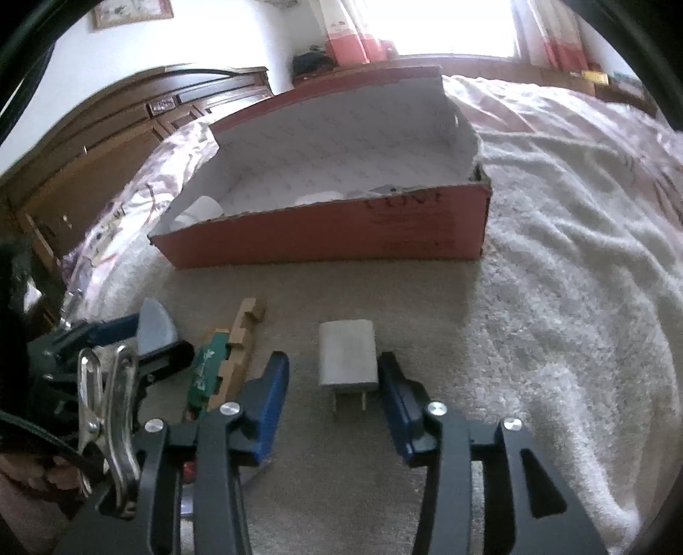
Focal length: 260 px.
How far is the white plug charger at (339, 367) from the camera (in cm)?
10.6
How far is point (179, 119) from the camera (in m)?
0.898
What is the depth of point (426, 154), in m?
0.218
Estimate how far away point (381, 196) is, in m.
0.120
